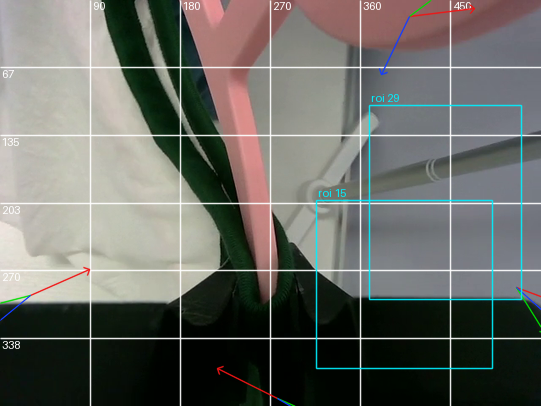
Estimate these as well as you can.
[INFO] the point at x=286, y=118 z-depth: 0.560 metres
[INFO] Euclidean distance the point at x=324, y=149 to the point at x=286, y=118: 0.086 metres
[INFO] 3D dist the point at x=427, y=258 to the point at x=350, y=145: 0.227 metres
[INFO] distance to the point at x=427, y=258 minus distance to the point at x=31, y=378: 0.427 metres
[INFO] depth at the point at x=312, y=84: 0.584 metres
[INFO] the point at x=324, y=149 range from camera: 0.583 metres
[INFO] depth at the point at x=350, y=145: 0.578 metres
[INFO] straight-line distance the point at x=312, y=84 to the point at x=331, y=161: 0.140 metres
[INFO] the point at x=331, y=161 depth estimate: 0.576 metres
